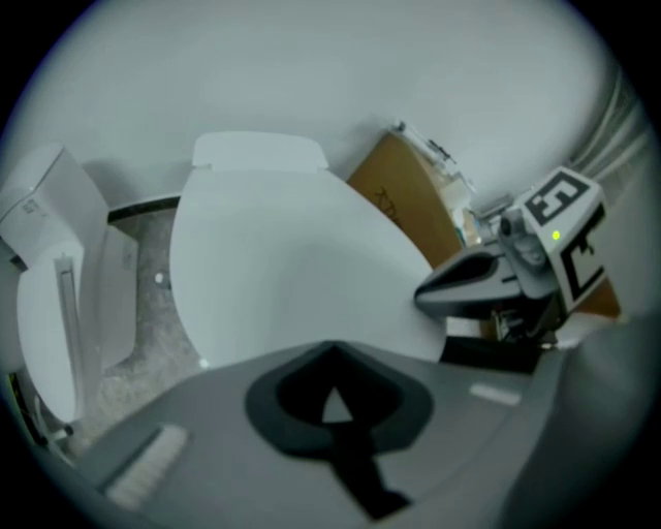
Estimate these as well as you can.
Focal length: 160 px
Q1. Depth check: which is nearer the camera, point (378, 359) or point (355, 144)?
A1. Point (378, 359).

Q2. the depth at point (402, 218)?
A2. 63.1 centimetres.

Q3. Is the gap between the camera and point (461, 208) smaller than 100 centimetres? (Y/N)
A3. Y.

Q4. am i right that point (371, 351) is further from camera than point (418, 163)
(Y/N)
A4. N.

